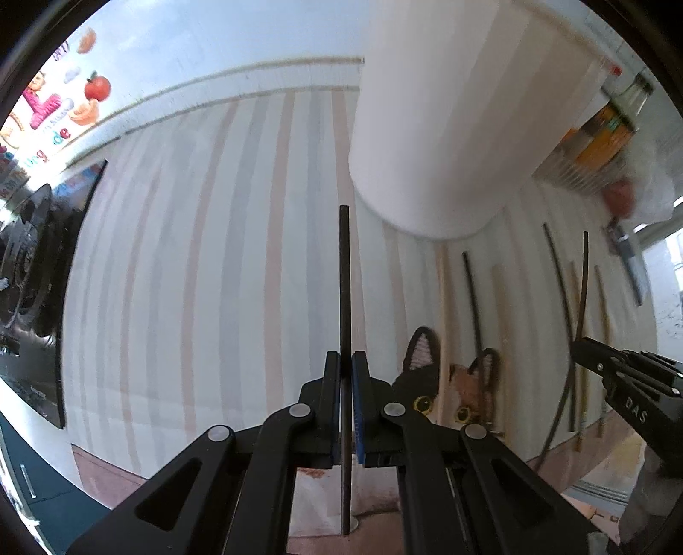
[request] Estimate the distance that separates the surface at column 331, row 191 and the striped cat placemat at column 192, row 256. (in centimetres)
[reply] 16.2 centimetres
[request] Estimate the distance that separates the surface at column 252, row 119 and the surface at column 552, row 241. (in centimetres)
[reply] 44.9 centimetres
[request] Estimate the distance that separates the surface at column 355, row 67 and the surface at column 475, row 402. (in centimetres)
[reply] 43.3 centimetres
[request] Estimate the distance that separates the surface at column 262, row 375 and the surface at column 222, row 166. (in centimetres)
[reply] 24.3 centimetres
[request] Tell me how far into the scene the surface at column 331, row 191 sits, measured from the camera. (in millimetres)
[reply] 263 millimetres
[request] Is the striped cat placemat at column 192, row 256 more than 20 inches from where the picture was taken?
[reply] No
